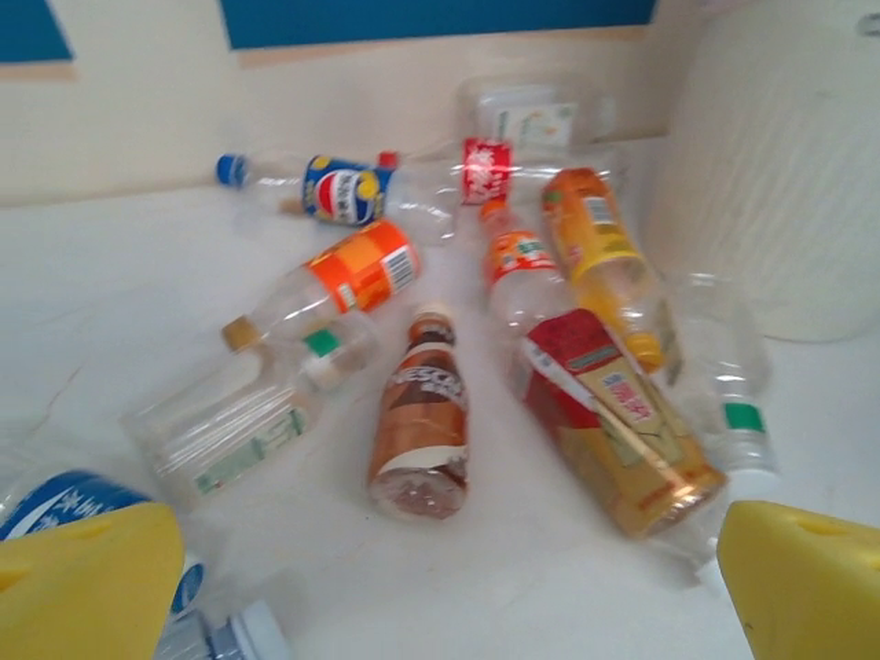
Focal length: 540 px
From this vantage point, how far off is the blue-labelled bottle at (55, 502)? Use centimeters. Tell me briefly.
The depth of the blue-labelled bottle at (55, 502) is 26.3 cm.

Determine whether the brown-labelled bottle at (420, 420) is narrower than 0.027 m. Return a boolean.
False

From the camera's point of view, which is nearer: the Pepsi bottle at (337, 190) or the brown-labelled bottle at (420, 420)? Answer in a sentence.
Looking at the Pepsi bottle at (337, 190) and the brown-labelled bottle at (420, 420), the camera sits closer to the brown-labelled bottle.

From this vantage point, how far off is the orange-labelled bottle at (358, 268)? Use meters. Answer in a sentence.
The estimated depth of the orange-labelled bottle at (358, 268) from the camera is 0.395 m.

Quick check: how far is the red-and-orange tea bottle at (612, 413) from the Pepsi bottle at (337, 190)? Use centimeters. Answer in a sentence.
The Pepsi bottle at (337, 190) lies at a distance from the red-and-orange tea bottle at (612, 413) of about 30.1 cm.

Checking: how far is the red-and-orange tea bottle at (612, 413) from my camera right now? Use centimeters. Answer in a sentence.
The red-and-orange tea bottle at (612, 413) has a depth from the camera of 31.1 cm.

